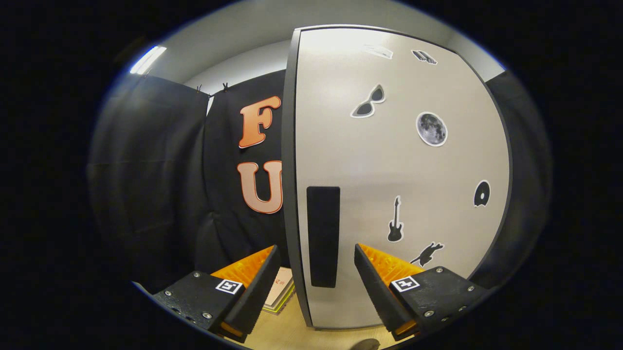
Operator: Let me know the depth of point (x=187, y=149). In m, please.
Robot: Approximately 0.718 m.
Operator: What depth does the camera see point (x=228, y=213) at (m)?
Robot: Approximately 0.854 m.
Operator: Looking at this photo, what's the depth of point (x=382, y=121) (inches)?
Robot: Approximately 6.0 in.
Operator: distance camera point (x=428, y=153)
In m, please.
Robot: Approximately 0.145 m.
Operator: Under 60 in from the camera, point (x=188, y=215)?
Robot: Yes.
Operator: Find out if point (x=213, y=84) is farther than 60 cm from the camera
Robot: Yes.
